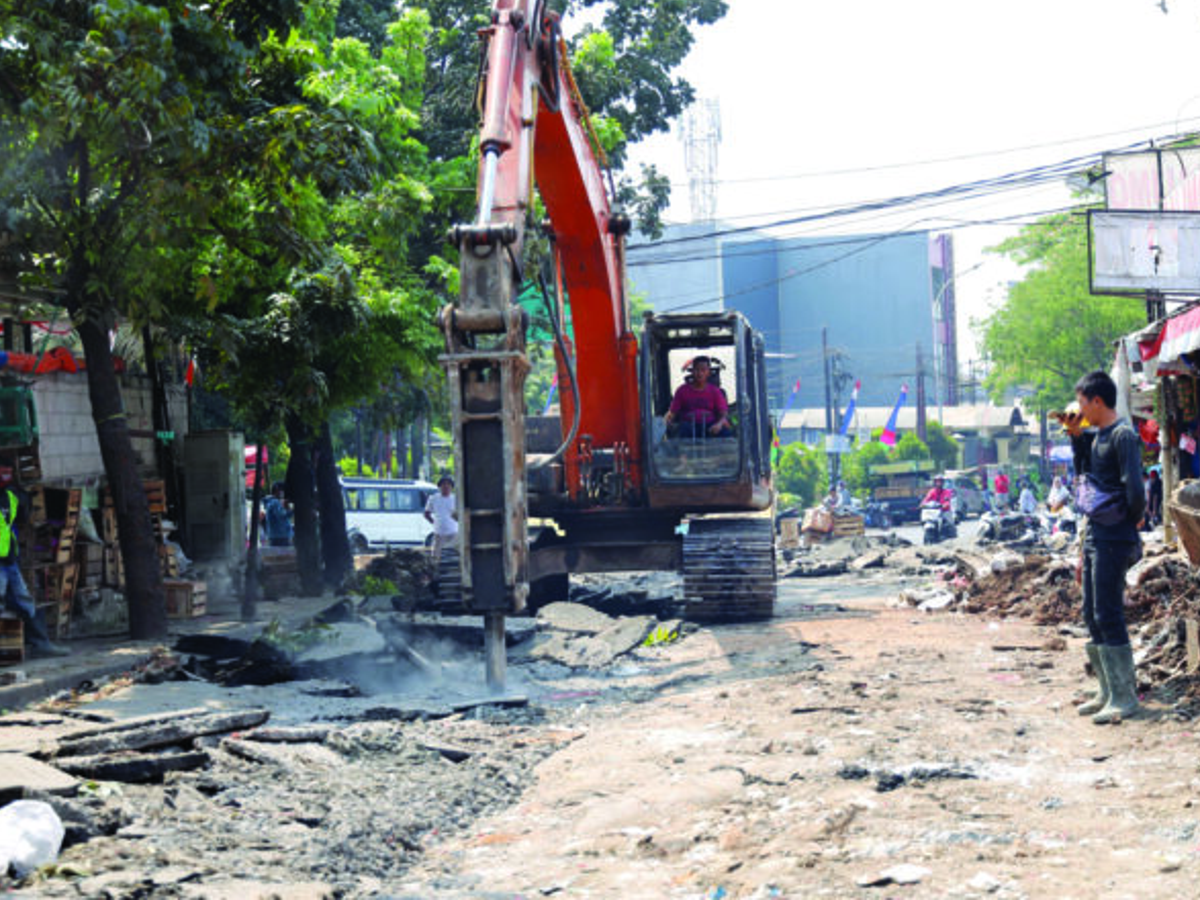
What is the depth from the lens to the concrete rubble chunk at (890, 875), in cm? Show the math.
Opposite edges: (861, 878), (930, 871)
Real span parallel to the image plane ≈ 25.9 cm
Span in the image = √((930 − 861)² + (878 − 871)²) = 69 px
Focal length ≈ 1340 px
Distance = focal length × real span ÷ span in the image = 1340 × 25.9 ÷ 69 = 503.0 cm
